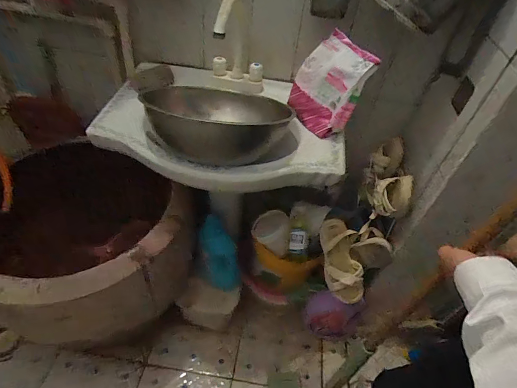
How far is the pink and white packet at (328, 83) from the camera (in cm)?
76.8
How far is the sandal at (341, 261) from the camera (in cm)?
95.9
